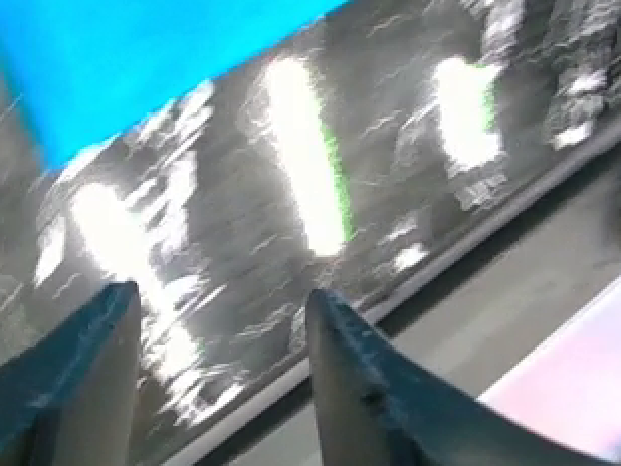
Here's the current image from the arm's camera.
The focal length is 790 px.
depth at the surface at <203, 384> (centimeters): 31.3
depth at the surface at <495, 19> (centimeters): 30.1
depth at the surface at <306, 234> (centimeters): 30.0
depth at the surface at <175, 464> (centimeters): 33.2
